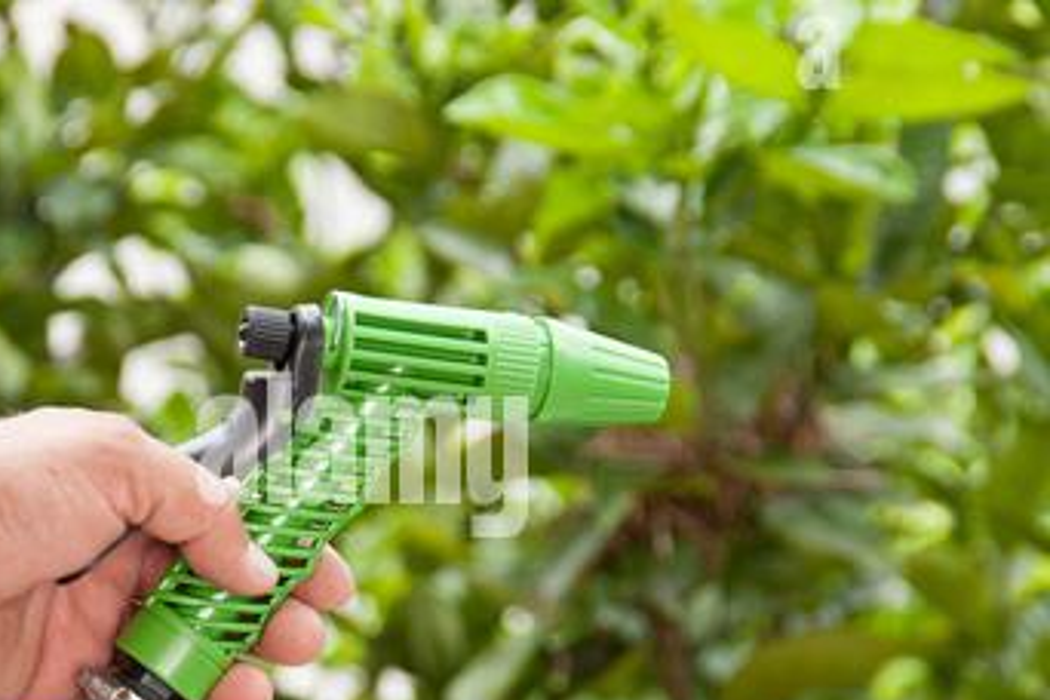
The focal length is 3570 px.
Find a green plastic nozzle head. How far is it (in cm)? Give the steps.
Pixel: (489, 360)
Opposite edges: (326, 339), (667, 388)
Size in pixels = √((667 − 326)² + (388 − 339)²) = 345 px
True size ≈ 10.7 cm
Depth = focal length × true size ÷ size in pixels = 3570 × 10.7 ÷ 345 = 110.7 cm
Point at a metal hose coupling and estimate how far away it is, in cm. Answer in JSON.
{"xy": [127, 698], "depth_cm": 112.6}
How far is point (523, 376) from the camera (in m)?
1.111
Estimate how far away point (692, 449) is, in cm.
160.4
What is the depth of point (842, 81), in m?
1.446
